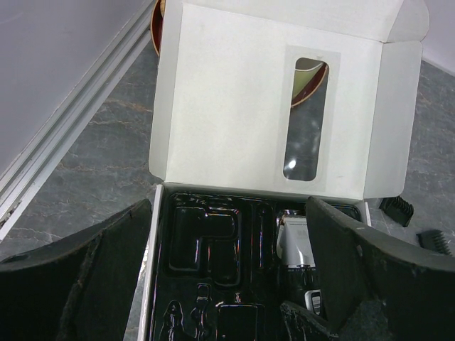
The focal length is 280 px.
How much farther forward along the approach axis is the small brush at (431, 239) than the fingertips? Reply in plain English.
Along the gripper's pointing direction, the small brush at (431, 239) lies ahead of the fingertips by 109 mm.
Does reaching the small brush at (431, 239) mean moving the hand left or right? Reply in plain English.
Relative to the gripper, the small brush at (431, 239) is on the right.
